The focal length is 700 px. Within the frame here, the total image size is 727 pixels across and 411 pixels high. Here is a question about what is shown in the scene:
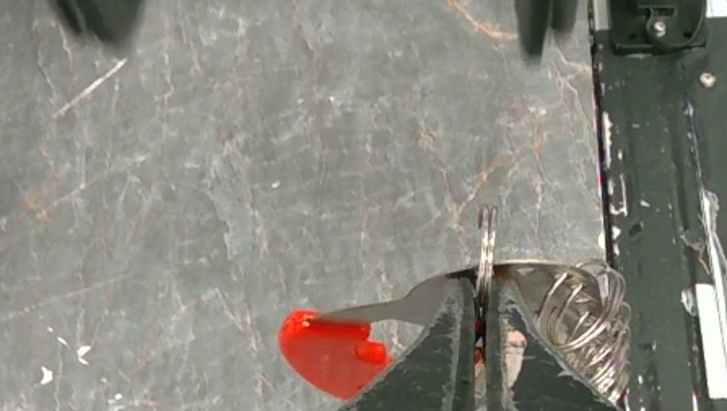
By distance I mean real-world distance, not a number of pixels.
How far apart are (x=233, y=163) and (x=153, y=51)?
0.458 ft

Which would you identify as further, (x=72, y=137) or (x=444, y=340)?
(x=72, y=137)

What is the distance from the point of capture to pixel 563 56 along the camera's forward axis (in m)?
0.507

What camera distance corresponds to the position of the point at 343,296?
1.484ft

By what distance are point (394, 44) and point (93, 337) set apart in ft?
0.954

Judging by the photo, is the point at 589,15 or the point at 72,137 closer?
the point at 589,15

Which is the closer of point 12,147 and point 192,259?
point 192,259

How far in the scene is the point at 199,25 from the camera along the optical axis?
0.601 metres

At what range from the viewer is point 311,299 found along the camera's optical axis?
457 millimetres

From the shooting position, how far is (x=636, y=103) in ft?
1.549

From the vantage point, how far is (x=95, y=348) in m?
0.475

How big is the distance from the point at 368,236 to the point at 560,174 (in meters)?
0.134

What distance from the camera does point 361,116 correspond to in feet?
1.707

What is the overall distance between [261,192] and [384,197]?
0.087 meters

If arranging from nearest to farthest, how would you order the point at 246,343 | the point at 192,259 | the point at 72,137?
the point at 246,343 → the point at 192,259 → the point at 72,137

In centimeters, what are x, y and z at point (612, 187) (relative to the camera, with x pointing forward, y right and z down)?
(44.5, 16.4, -1.2)

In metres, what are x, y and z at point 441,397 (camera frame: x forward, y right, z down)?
(0.086, 0.010, 0.024)

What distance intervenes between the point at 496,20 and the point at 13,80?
1.263ft

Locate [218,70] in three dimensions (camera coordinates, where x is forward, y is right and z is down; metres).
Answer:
(0.572, -0.108, -0.104)

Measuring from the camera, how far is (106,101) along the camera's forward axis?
0.580m

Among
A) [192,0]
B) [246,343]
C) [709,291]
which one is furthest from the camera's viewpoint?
[192,0]

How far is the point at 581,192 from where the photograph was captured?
17.65 inches

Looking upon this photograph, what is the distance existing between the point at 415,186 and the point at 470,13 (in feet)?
0.525
